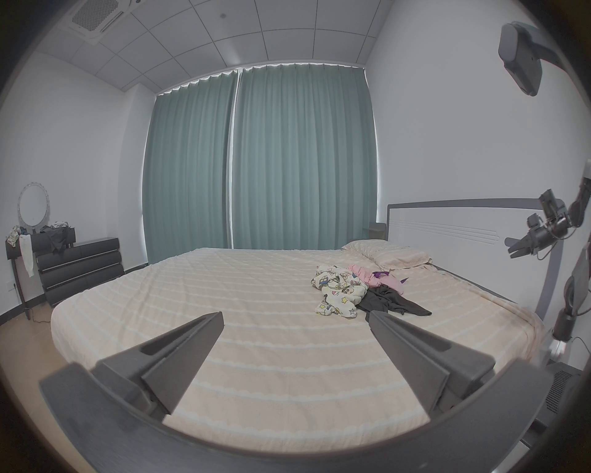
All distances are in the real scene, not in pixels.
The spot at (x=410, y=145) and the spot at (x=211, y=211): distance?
roughly 88.9 in
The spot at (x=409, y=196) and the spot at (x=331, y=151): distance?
roughly 40.8 in
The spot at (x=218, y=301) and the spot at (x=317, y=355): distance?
roughly 17.4 in
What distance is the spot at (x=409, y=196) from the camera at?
roughly 46.3 in
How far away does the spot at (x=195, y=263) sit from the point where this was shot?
roughly 42.1 in
